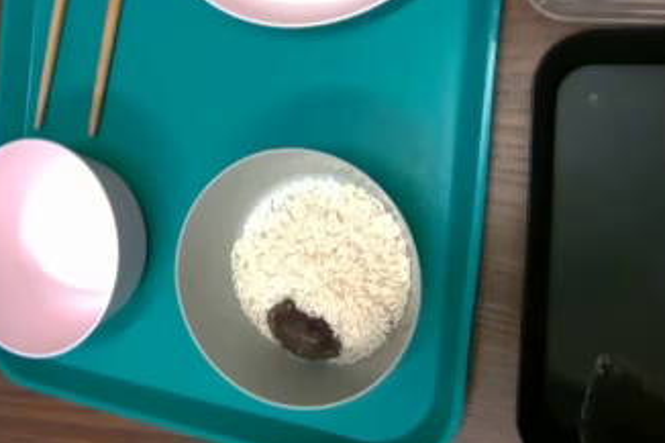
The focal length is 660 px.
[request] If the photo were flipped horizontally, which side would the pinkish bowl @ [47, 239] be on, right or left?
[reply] right
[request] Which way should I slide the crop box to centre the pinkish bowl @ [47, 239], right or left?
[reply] left
